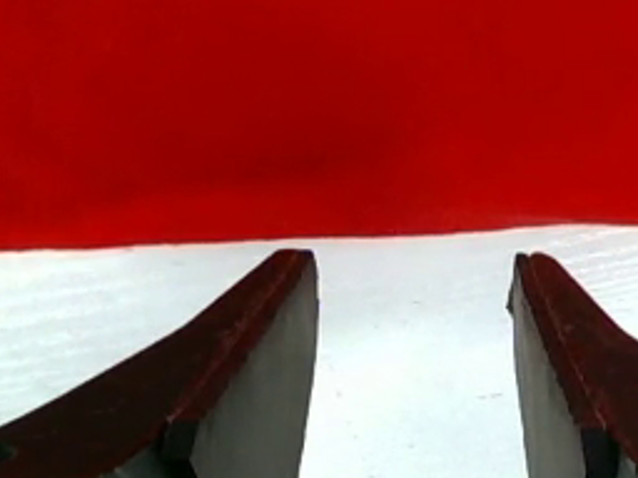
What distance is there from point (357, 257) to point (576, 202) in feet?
0.153

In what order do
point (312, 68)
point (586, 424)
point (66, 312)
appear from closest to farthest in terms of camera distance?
1. point (586, 424)
2. point (312, 68)
3. point (66, 312)

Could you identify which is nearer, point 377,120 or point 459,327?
point 377,120

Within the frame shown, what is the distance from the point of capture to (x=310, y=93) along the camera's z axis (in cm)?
18.2

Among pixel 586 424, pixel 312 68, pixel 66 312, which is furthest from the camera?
pixel 66 312

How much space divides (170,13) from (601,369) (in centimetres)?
10.9

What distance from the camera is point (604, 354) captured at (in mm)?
98

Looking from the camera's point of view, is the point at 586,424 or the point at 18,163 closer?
the point at 586,424

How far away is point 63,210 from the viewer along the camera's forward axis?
0.190m

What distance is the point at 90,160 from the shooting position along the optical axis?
186 millimetres

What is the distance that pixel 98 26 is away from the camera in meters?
0.173

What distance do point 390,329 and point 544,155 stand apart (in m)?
0.051

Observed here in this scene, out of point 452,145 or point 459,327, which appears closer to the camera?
point 452,145

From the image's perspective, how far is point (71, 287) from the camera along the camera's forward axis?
20.1 cm

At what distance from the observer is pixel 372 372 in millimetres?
217

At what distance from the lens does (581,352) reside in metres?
0.098

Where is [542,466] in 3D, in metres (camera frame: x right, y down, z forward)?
(0.025, 0.025, 0.109)

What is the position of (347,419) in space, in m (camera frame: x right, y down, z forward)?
(0.007, 0.040, 0.224)

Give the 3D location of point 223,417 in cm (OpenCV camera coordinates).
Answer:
(-0.9, 1.7, 9.5)

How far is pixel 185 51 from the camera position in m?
0.176

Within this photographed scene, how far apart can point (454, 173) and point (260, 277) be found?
71mm

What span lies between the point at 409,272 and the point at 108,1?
8.1cm

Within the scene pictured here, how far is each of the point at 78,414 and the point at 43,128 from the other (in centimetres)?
10.2
